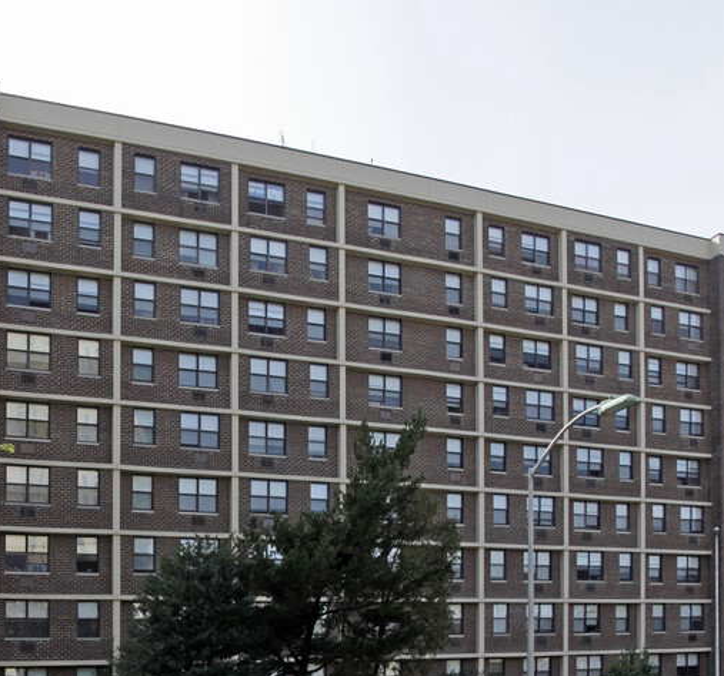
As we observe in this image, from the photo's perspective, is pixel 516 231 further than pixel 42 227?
Yes

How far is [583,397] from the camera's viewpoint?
5521 centimetres

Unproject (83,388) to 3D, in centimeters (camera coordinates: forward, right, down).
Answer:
(4077, -1052, 189)

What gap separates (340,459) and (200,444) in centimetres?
641

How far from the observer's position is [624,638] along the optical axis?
5398 centimetres

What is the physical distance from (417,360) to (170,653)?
23.9m

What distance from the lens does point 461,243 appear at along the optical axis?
52.2m

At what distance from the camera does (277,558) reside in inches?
1295

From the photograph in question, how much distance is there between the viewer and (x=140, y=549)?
41170mm

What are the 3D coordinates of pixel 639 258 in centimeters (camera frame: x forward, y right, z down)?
(5808, 1408, -395)

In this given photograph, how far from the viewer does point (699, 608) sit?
57.1 metres

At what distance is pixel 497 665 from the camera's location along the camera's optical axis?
4959cm

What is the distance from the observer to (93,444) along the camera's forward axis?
4085cm

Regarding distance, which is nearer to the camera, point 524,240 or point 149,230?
point 149,230

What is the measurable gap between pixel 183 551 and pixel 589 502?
29390 millimetres

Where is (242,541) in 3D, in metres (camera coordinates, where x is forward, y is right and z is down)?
(29.72, -3.30, 5.60)

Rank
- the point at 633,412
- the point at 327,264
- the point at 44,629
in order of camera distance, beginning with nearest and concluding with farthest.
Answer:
1. the point at 44,629
2. the point at 327,264
3. the point at 633,412

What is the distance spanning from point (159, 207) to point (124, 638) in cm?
1683

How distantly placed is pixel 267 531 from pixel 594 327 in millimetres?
30072

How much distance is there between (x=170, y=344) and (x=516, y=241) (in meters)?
19.2

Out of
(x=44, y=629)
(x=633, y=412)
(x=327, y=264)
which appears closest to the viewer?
(x=44, y=629)

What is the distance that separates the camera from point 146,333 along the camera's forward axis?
42531 millimetres

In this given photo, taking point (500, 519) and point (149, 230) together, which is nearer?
point (149, 230)
